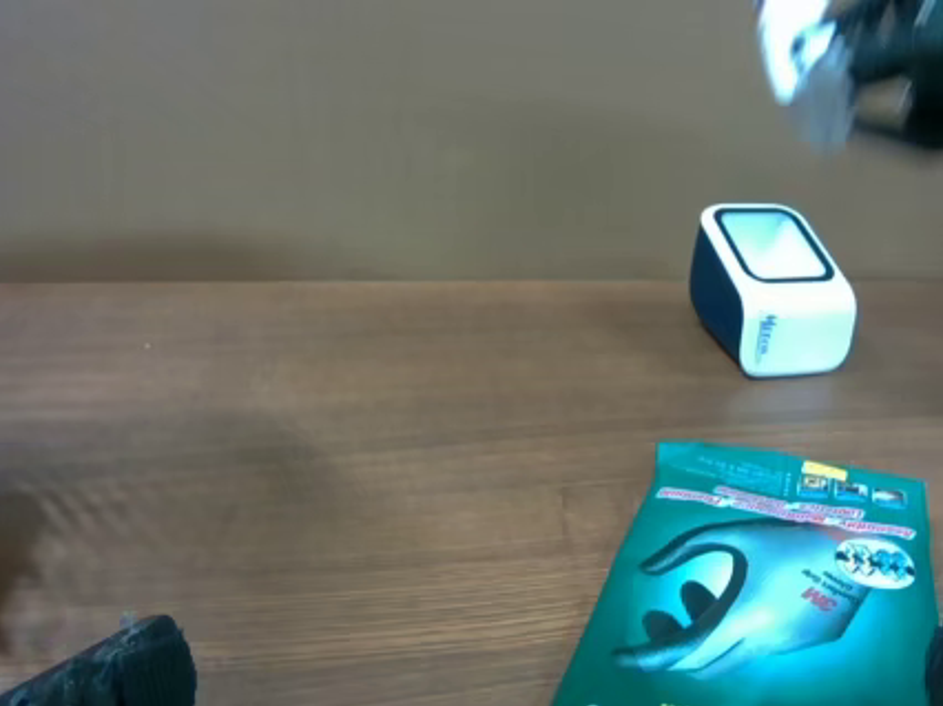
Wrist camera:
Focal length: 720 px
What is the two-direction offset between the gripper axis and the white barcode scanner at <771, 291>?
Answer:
Right: 13.6 cm, down: 7.3 cm
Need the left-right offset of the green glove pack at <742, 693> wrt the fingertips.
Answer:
Right: 6.4 cm
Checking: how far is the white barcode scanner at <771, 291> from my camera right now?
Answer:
47.9 cm
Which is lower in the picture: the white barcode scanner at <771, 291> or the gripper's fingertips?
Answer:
The gripper's fingertips
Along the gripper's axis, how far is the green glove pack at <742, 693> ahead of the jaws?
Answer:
11.3 cm
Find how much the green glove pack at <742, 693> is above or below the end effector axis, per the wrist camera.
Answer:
Down: 13.5 cm
